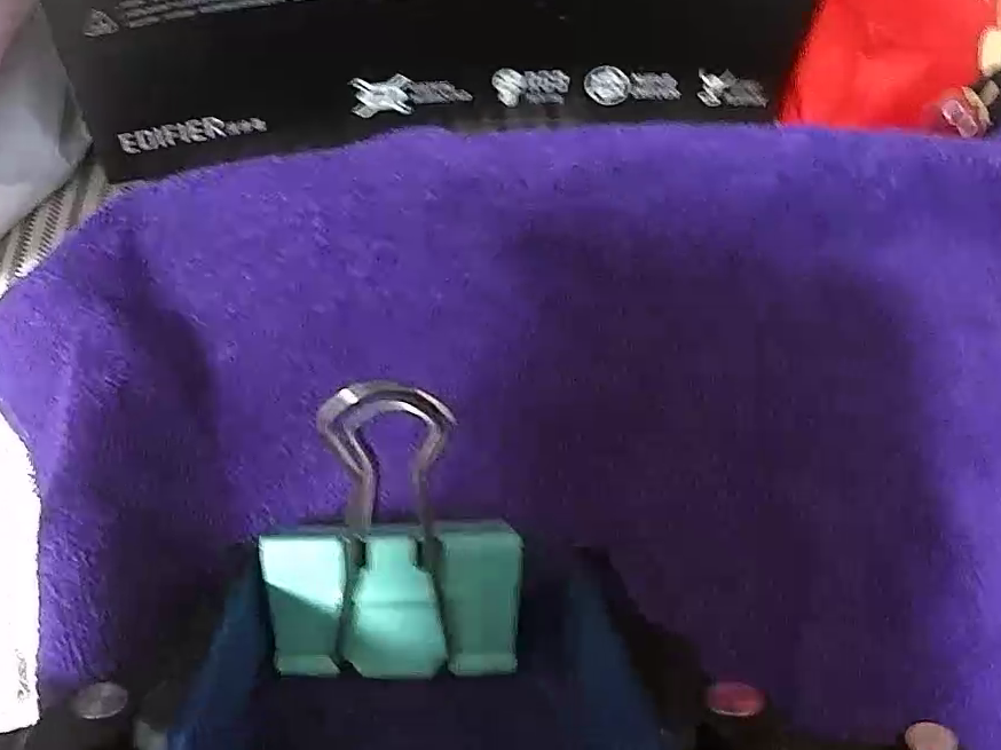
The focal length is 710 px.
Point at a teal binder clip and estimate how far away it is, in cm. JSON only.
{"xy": [416, 600], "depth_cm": 10.8}
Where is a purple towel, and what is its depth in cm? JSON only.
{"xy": [759, 362], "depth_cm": 14.7}
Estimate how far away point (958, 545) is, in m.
0.123
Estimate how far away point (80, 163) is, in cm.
19.3
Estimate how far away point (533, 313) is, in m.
0.148
